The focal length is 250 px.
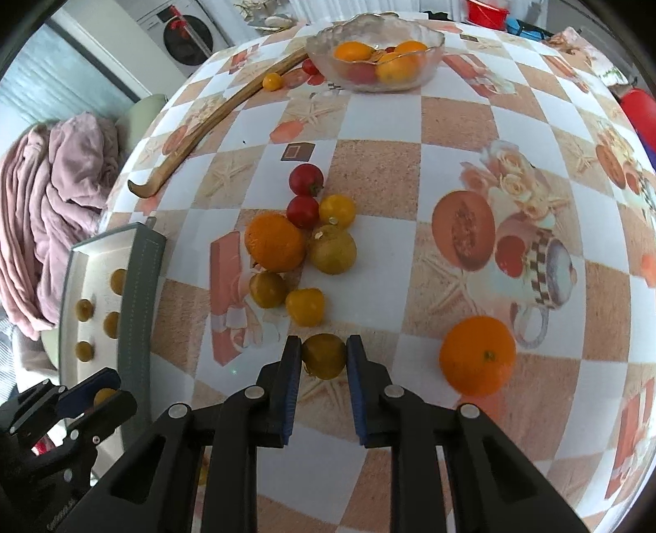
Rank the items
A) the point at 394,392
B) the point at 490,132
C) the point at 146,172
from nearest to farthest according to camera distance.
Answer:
the point at 394,392, the point at 490,132, the point at 146,172

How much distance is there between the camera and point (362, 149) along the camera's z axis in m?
0.173

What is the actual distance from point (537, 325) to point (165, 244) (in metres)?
0.296

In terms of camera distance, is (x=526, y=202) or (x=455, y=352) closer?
(x=455, y=352)

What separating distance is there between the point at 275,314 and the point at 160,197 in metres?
0.204

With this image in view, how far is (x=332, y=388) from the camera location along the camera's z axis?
13.0 centimetres

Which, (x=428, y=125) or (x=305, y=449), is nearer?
(x=305, y=449)

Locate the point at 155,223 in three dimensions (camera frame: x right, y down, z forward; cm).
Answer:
(-18.1, -4.8, 22.0)

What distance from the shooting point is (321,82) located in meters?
0.217

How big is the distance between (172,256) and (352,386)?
18.9cm

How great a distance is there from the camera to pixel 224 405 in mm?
68

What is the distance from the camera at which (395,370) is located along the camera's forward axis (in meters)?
0.124

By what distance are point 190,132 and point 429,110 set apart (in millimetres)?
276

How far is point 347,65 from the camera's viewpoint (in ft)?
0.512

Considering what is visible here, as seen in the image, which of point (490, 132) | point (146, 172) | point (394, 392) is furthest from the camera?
point (146, 172)

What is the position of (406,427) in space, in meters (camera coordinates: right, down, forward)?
(0.024, 0.047, 0.061)

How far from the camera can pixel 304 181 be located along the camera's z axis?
15.6cm

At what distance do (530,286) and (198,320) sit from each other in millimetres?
224

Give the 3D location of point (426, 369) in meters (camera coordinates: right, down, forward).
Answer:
(0.053, 0.054, 0.120)

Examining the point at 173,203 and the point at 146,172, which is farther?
the point at 146,172

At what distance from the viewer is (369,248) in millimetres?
149

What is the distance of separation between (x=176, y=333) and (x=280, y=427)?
15.0cm

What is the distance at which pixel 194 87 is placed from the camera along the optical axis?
310 millimetres
